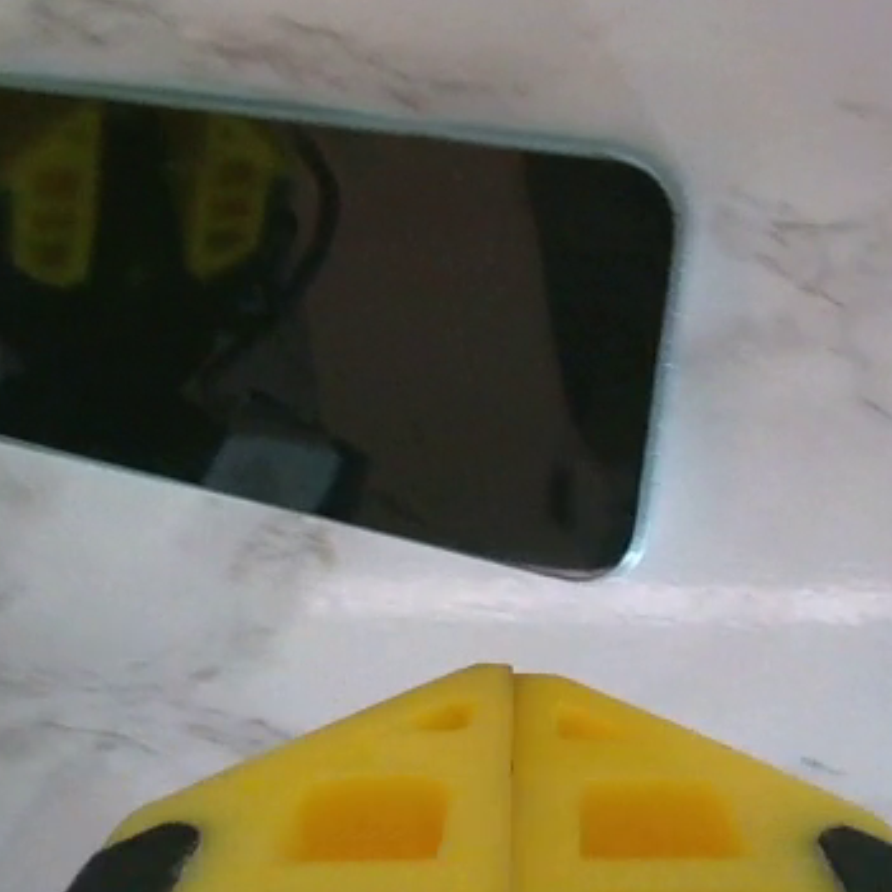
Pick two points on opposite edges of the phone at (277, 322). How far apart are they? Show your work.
Physical size ≈ 7.2 cm
Opposite edges: (253, 498), (307, 110)
Size in the image = √((307 - 253)² + (498 - 110)²) = 392 px
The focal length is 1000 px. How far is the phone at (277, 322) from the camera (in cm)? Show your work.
Depth = focal length × physical size / size in the image = 1000 × 7.2 / 392 = 18.4 cm
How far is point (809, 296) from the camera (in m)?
0.162
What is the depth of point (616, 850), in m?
0.073
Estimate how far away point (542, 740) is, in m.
0.076
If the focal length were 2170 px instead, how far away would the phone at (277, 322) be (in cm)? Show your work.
Depth = focal length × physical size / size in the image = 2170 × 7.2 / 392 = 39.9 cm
